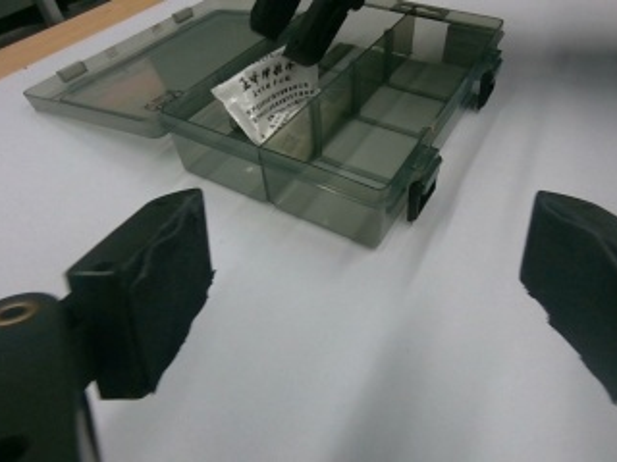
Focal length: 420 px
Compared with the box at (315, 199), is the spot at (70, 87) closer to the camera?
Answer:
no
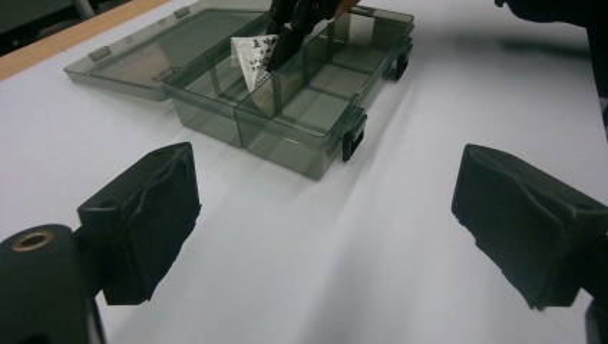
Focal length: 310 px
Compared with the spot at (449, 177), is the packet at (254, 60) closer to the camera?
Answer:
no
